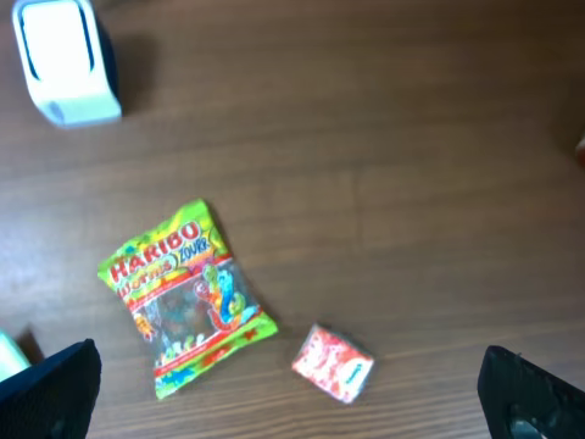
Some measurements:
(1) Say the depth of pixel 535,238. No need to be exact. Reply in plain English.
Solution: Close to 47 cm.
(2) Say the depth of pixel 57,345. No need to be exact. Reply in plain English.
Solution: Close to 44 cm.
(3) Say the depth of pixel 525,284. No need to be exact. Reply in plain English.
Solution: Close to 46 cm.
(4) Say the depth of pixel 285,392. No need to be exact. Reply in plain English.
Solution: Close to 43 cm.
(5) Say the depth of pixel 457,318. No need to be exact. Reply in plain English.
Solution: Close to 45 cm.
(6) Say the depth of pixel 269,57. No need to be exact. Reply in plain English.
Solution: Close to 52 cm.
